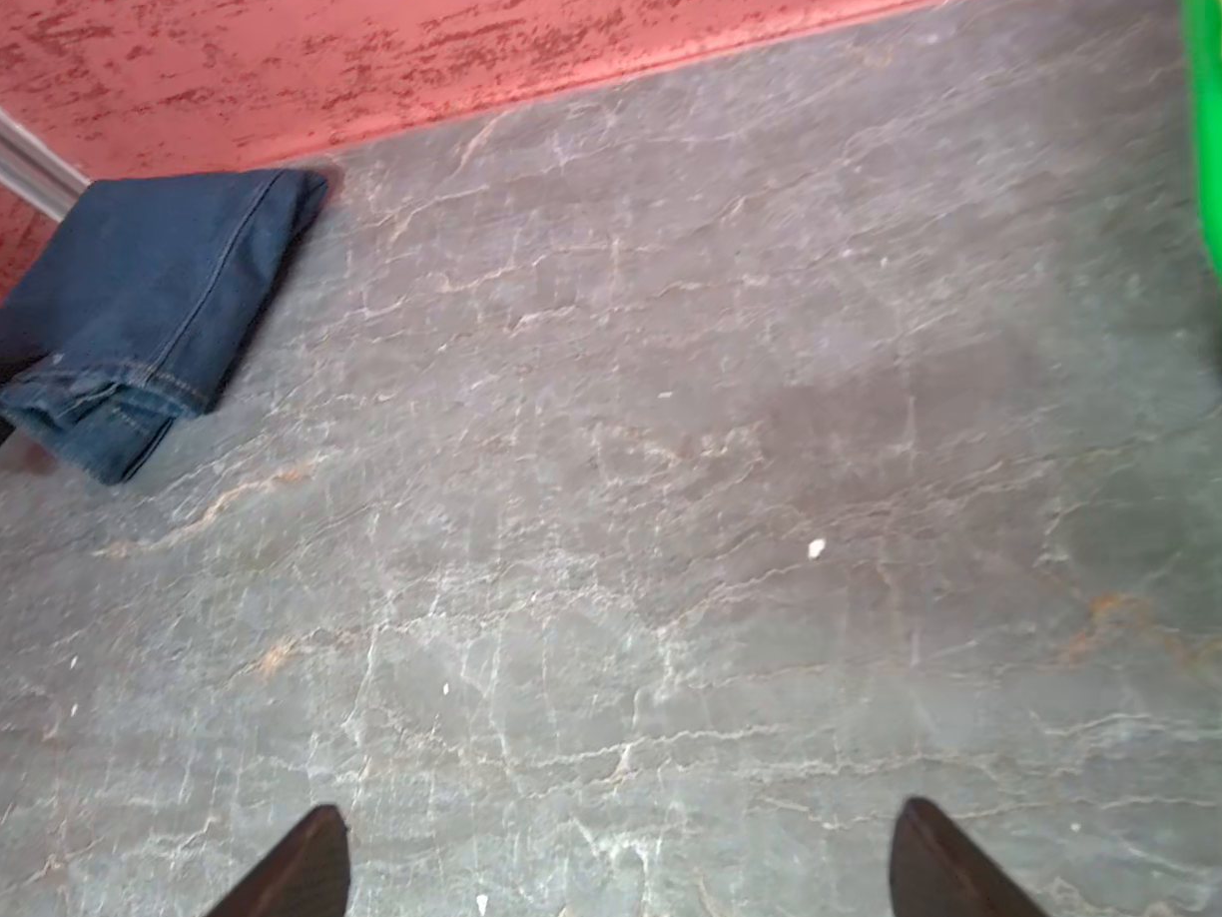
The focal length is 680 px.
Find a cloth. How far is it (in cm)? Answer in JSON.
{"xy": [133, 308], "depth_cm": 44.5}
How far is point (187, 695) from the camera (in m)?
0.356
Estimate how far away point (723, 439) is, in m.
0.299
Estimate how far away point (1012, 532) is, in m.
0.242
